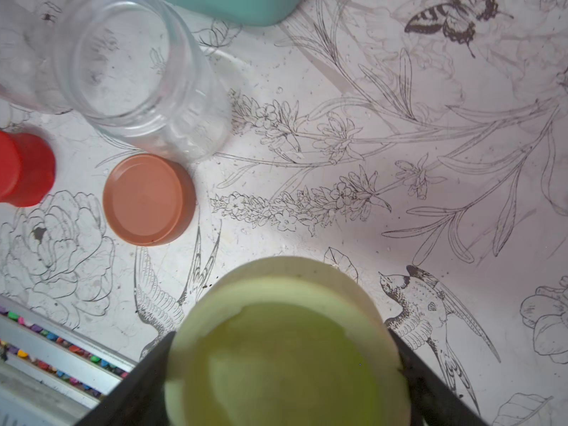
So how far away from us is point x=65, y=39 in this picture? A rough figure will do.
Answer: Point x=65, y=39 sits about 14 cm away.
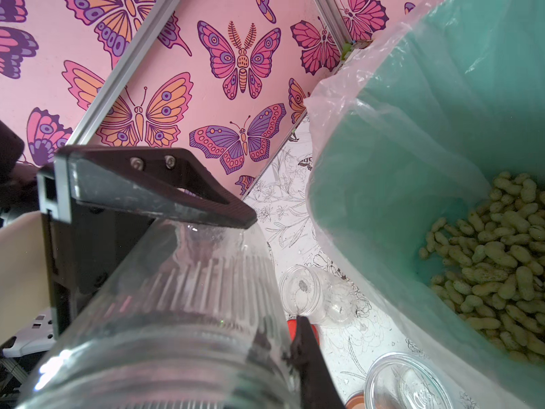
So how far away from us is the moldy peanuts at x=527, y=268 in this picture? A rough figure will do.
Answer: The moldy peanuts at x=527, y=268 sits about 23 cm away.
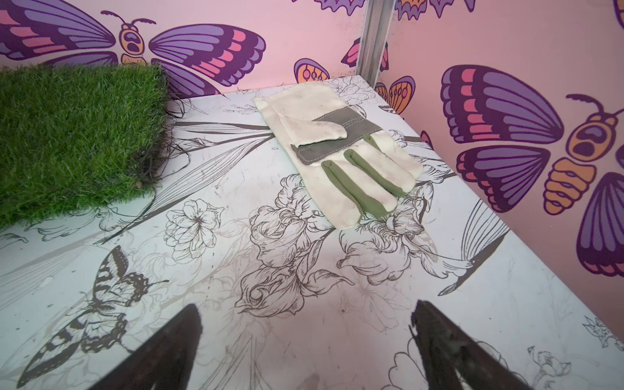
So how far away from us is point x=446, y=167 in this picture? A rough figure will do.
Answer: Point x=446, y=167 sits about 26 cm away.
